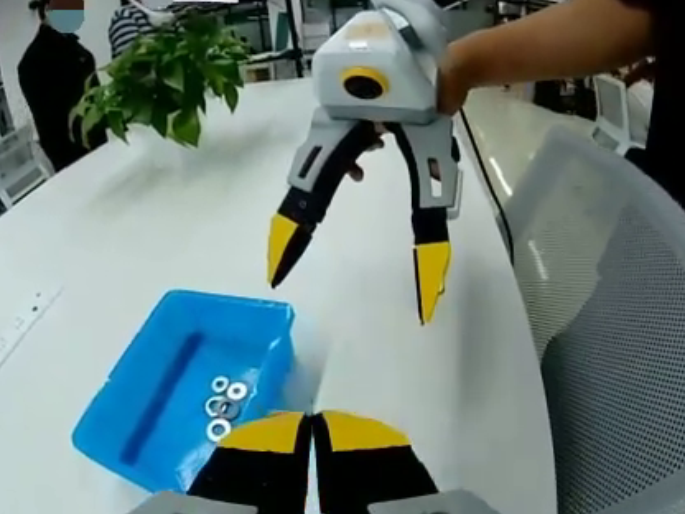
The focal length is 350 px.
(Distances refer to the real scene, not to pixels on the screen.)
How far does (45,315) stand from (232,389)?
0.305 m

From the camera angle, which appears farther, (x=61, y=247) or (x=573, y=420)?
(x=61, y=247)

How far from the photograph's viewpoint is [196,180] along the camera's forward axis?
0.615m

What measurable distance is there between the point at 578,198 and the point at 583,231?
0.142 feet

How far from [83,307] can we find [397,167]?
1.775ft

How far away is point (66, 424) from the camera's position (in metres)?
0.213

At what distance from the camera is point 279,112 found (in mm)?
1011

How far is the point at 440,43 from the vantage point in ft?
0.544

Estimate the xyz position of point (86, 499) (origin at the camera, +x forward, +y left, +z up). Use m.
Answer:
(0.162, 0.190, -0.190)

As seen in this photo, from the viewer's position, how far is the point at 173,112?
0.562 m

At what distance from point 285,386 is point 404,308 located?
135 mm

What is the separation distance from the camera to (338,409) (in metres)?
0.246

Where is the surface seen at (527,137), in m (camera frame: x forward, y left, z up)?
(2.858, -1.794, 1.125)

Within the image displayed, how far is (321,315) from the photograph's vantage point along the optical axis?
32.8cm

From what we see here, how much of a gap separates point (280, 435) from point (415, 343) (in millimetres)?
221

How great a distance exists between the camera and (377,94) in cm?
18.3

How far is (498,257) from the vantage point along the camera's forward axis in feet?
1.260

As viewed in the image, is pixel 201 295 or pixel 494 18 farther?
pixel 494 18

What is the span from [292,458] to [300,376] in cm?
20.0

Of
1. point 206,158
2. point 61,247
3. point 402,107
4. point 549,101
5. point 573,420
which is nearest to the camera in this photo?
point 402,107

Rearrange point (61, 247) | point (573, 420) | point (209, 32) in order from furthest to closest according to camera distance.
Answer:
1. point (209, 32)
2. point (61, 247)
3. point (573, 420)

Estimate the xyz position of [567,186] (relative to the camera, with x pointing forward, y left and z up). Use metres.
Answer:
(0.351, -0.273, 0.083)
